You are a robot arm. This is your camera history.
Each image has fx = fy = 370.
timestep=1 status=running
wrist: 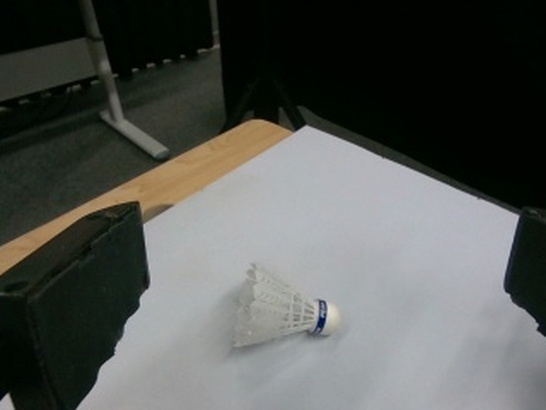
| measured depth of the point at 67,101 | 191.9 cm |
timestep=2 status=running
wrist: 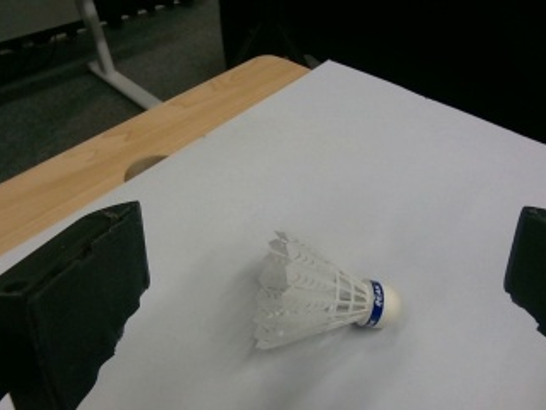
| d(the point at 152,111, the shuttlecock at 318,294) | 29.8 cm |
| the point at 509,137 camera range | 33.9 cm |
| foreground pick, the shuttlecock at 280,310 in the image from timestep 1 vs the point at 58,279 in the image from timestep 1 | The point at 58,279 in the image from timestep 1 |
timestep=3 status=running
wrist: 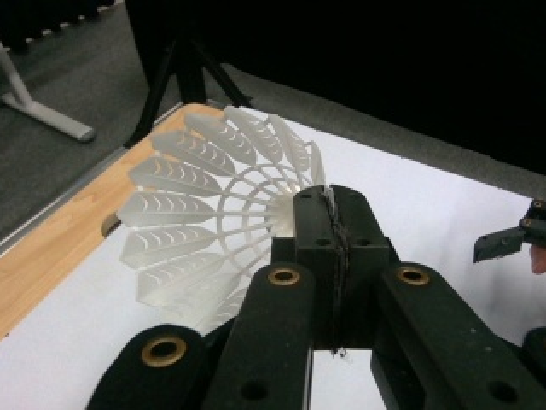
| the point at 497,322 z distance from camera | 34.2 cm |
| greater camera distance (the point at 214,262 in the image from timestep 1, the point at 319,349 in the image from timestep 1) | The point at 214,262 in the image from timestep 1 |
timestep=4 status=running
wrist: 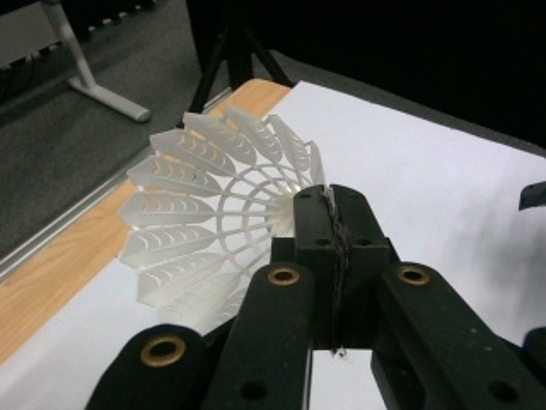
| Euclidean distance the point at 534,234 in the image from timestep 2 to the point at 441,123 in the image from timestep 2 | 30.9 cm |
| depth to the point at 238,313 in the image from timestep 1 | 30.0 cm |
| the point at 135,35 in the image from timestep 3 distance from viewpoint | 135.1 cm |
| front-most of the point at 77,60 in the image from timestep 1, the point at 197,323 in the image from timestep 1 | The point at 197,323 in the image from timestep 1 |
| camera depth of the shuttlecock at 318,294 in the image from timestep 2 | 17.8 cm |
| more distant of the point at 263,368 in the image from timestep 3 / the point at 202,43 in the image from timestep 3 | The point at 202,43 in the image from timestep 3 |
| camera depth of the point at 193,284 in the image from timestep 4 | 17.3 cm |
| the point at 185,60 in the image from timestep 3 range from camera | 146.5 cm |
